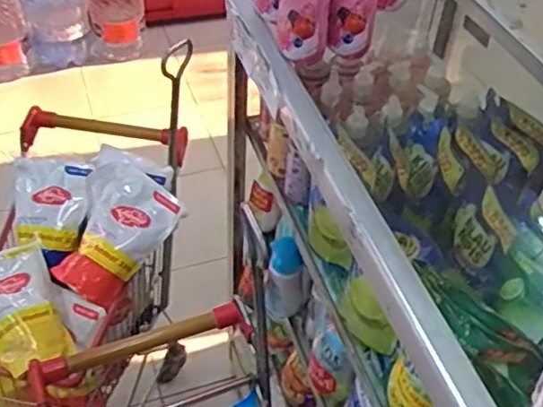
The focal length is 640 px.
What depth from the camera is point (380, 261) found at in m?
0.611

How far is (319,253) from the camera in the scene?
0.935 metres

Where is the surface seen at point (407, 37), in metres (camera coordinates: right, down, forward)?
(0.233, -0.284, 1.084)

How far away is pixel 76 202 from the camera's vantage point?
50.84 inches

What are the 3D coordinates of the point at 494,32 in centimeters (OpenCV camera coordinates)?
(39.8, -30.5, 113.1)

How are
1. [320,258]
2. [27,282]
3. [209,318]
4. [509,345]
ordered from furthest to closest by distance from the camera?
1. [27,282]
2. [209,318]
3. [320,258]
4. [509,345]

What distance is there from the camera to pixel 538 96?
1.191 m

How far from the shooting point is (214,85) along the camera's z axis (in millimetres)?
2729

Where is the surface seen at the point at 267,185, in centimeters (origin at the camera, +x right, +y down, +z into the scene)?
(-0.7, -3.5, 120.6)

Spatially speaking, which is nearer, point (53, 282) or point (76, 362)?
point (76, 362)

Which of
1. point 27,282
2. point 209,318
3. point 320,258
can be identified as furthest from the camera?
point 27,282

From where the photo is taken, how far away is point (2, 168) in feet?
7.901

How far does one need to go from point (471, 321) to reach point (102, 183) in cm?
84.2

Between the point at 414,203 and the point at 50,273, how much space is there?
0.725 meters

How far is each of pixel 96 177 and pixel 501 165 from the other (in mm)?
764

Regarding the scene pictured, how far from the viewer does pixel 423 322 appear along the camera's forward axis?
0.567m

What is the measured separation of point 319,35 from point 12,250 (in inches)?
29.46

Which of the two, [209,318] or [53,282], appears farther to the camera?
[53,282]

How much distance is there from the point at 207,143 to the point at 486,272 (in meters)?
1.843

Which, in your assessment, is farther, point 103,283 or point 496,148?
point 103,283

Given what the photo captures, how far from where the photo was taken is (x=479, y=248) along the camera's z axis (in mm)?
742

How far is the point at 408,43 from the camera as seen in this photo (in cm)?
109.6

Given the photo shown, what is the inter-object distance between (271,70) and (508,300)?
0.404m
